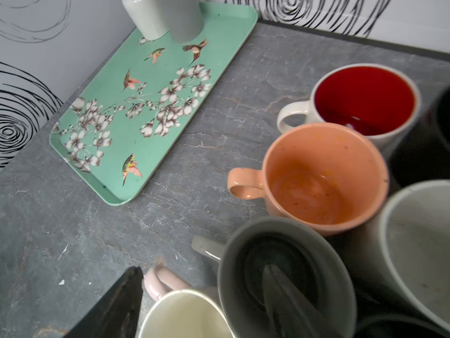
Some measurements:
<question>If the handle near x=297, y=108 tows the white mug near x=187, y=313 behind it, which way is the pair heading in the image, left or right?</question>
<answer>right</answer>
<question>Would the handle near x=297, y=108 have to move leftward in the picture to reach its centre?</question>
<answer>yes</answer>
